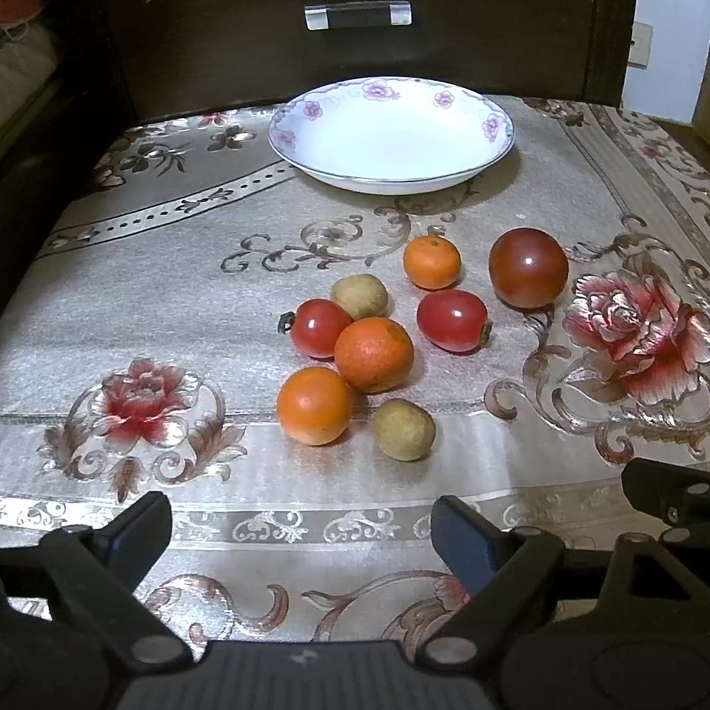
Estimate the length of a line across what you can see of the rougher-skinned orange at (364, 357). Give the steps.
Physical span ≈ 3.4 cm
Opposite edges: (337, 367), (412, 342)
Span in pixels = √((412 − 337)² + (367 − 342)²) = 79 px
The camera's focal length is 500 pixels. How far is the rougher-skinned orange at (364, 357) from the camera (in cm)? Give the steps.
Depth = focal length × physical span ÷ span in pixels = 500 × 3.4 ÷ 79 = 21.5 cm
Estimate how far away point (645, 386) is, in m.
0.205
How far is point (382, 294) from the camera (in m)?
0.245
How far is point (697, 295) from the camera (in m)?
0.230
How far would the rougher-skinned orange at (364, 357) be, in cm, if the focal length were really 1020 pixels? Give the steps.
Depth = focal length × physical span ÷ span in pixels = 1020 × 3.4 ÷ 79 = 43.9 cm
